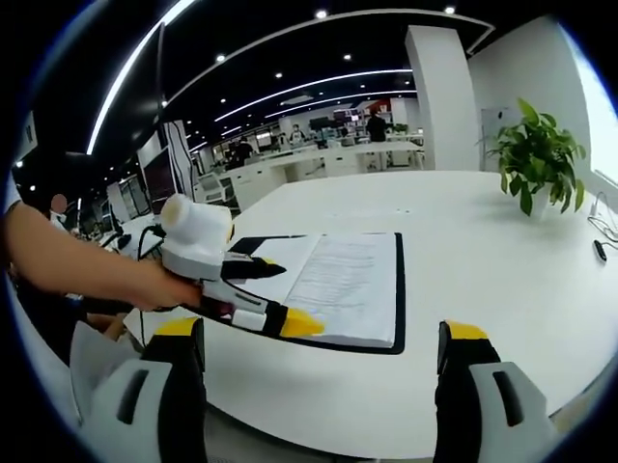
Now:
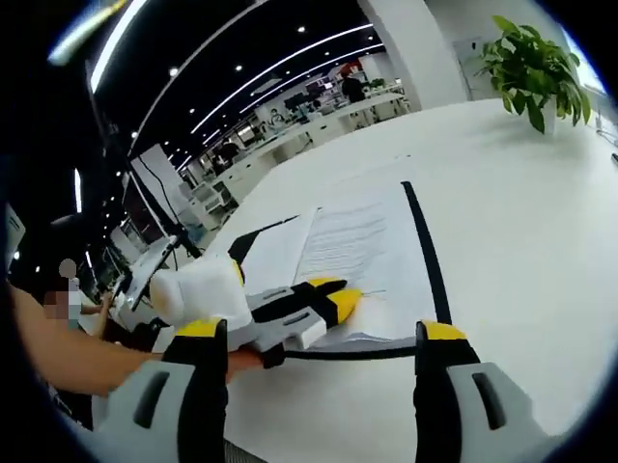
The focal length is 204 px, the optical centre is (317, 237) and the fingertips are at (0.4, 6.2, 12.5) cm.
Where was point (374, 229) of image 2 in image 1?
[364, 263]
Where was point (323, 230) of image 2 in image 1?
[324, 253]
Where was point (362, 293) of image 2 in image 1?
[345, 305]
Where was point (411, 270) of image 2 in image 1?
[384, 301]
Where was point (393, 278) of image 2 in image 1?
[370, 301]
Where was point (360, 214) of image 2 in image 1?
[356, 249]
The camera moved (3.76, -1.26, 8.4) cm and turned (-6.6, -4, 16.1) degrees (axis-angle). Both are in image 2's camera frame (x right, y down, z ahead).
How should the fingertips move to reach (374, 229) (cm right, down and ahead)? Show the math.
In image 1: (364, 263)
Lens distortion: small
With the camera's turn undone = (364, 263) rotated by (6.6, 4, -16.1) degrees = (381, 224)
Shift in x = 381 − 374 = 7 px, too small to triangulate
Estimated depth ≈ 29.6 cm
Right of the camera ≈ 8.5 cm
Down from the camera ≈ -1.2 cm
From the fingertips = (right, down, depth) − fingertips = (8.5, -1.2, 29.6) − (0.4, 6.2, 12.5) = (8.1, -7.4, 17.1) cm
Between the fingers? no
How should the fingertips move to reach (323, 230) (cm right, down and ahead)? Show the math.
In image 1: (324, 253)
Lens distortion: small
With the camera's turn undone = (324, 253) rotated by (6.6, 4, -16.1) degrees = (339, 225)
Shift in x = 339 − 323 = 16 px
Pixels from centre = 339 − 317 = 22 px
Depth = (focal length × move right − pixels from centre × move ahead) ÷ shift = (204 × 3.76 − 22 × 8.4) ÷ 16 = (767.04 − 184.8) ÷ 16 = 582.24 ÷ 16 = 36.4 cm
Right of the camera = (x − centre x) × depth ÷ focal length = (323 − 317) × 36.4 ÷ 204 = 1.1 cm
Down from the camera = (y − centre y) × depth ÷ focal length = (230 − 237) × 36.4 ÷ 204 = -1.2 cm
From the fingertips = (right, down, depth) − fingertips = (1.1, -1.2, 36.4) − (0.4, 6.2, 12.5) = (0.7, -7.4, 23.9) cm
Between the fingers? no
